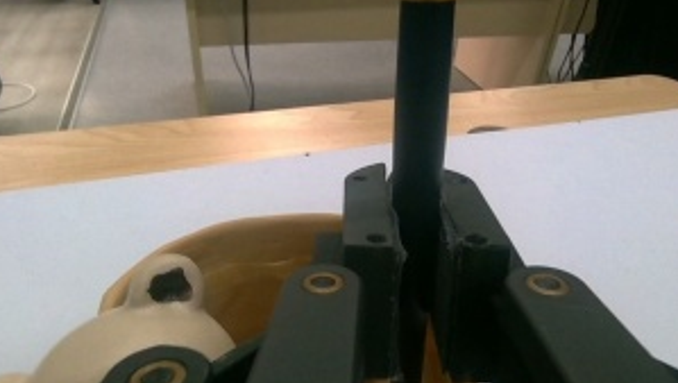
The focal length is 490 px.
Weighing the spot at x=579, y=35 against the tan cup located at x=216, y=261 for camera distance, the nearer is the tan cup located at x=216, y=261.
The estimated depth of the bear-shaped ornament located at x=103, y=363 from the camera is 5.8 cm.
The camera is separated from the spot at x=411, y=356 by 9.6 cm.
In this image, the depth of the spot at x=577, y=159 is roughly 30.4 cm.
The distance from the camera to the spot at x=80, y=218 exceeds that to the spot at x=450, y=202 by 14.4 cm.
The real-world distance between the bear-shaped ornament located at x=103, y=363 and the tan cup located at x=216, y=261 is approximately 6.1 cm.
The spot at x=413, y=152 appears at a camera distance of 8.7 cm.
